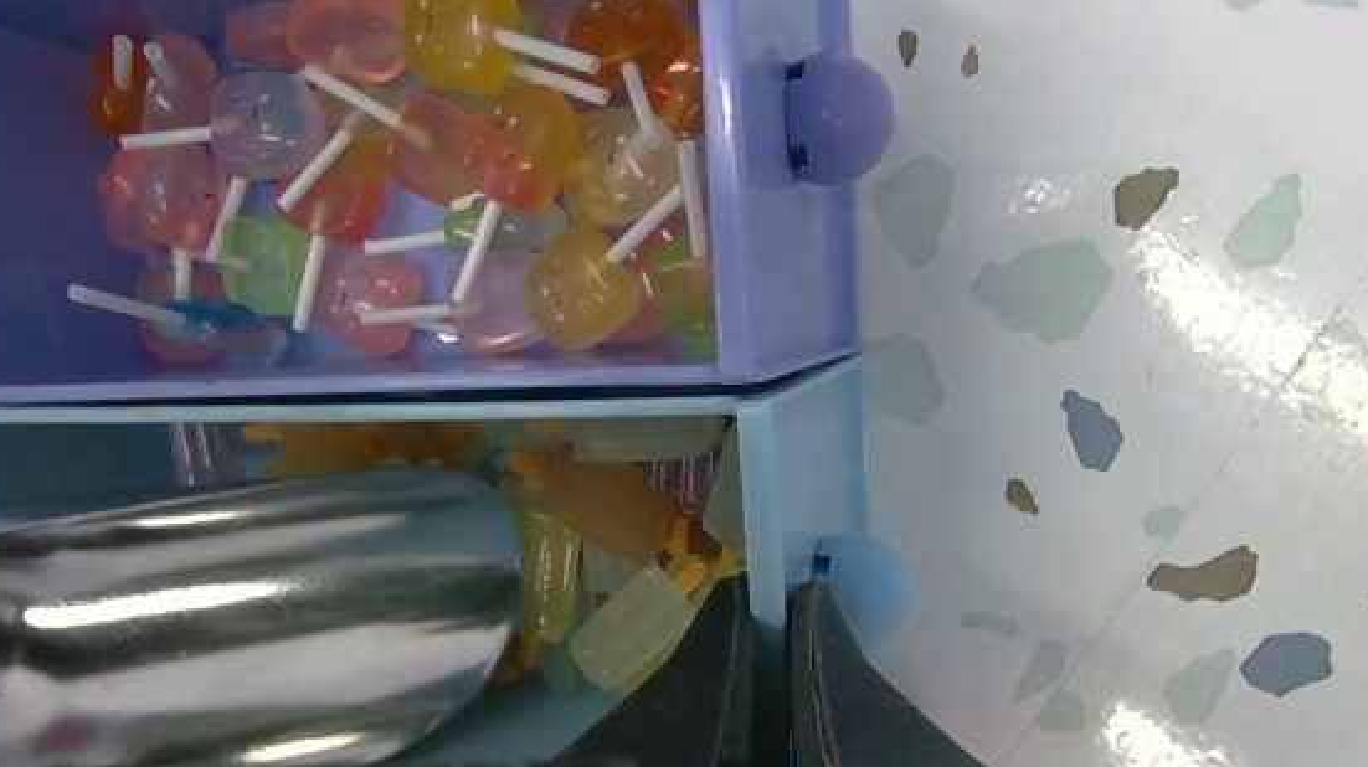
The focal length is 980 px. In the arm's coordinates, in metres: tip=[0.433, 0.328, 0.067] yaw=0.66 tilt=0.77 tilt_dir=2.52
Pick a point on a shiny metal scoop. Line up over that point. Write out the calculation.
Shiny metal scoop: at (284, 621)
Going straight down, the gripper lands at: (842, 538)
Error right in the picture ~ -0.085 m
Error up in the picture ~ -0.009 m
Picture right, in the arm's axes = (cos(yaw), sin(yaw)) = (cos(0.66), sin(0.66)) = (0.790, 0.613)
Picture up, in the arm's axes = (-sin(yaw), cos(yaw)) = (-0.613, 0.790)
Move = error right * picture right + error up * picture up = -0.085 * (0.790, 0.613) + (-0.009) * (-0.613, 0.790) = (-0.062, -0.059) m
Target = tip + move = (0.433, 0.328) + (-0.062, -0.059) = (0.371, 0.269) m
Distance to move = sqrt((-0.062)**2 + (-0.059)**2) = 0.086 m
Lined up before moving (within 0.02 m)? 0.086 >= 0.02, so no
